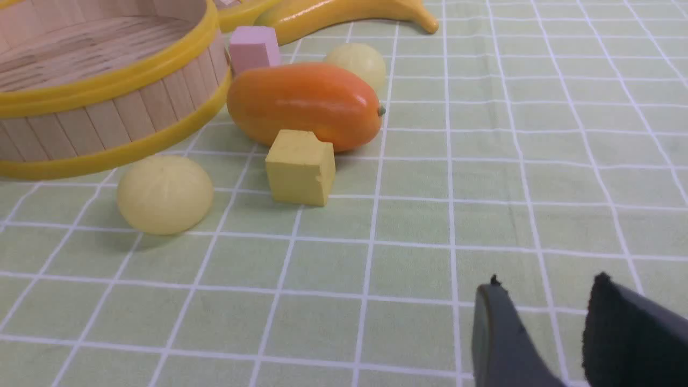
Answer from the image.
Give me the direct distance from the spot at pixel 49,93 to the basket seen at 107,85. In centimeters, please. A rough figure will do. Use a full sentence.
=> The distance from the spot at pixel 49,93 to the basket seen at 107,85 is 4 centimeters.
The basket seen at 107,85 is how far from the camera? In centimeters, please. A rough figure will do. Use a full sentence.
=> The basket seen at 107,85 appears at a camera distance of 32 centimeters.
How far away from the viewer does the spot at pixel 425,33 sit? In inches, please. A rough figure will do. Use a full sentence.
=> Seen from the camera, the spot at pixel 425,33 lies at a depth of 20 inches.
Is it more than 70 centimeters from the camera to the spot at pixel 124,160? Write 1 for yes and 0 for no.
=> 0
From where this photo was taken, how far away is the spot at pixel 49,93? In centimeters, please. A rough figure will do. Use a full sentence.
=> The spot at pixel 49,93 appears at a camera distance of 32 centimeters.
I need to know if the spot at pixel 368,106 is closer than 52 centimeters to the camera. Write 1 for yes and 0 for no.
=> 1
